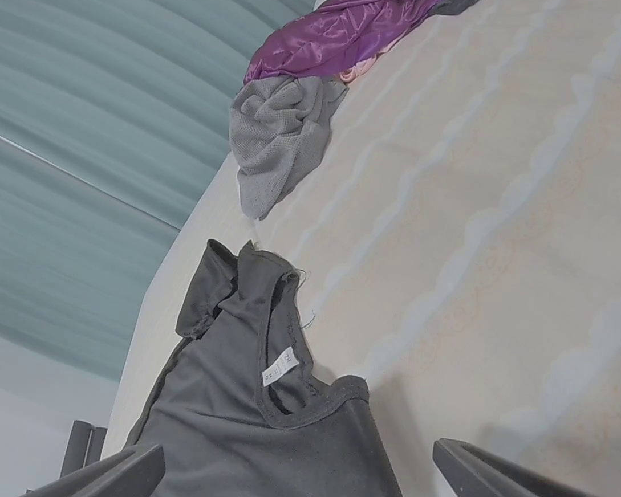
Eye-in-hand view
[INFO] distance from camera to the surface at (96, 111): 1.26 m.
[INFO] depth of the surface at (446, 432): 0.11 m.
[INFO] nearest pick (the surface at (61, 237), the surface at (370, 260)): The surface at (370, 260).
[INFO] the surface at (413, 155) depth: 0.22 m.
[INFO] range to the surface at (34, 431): 1.38 m.
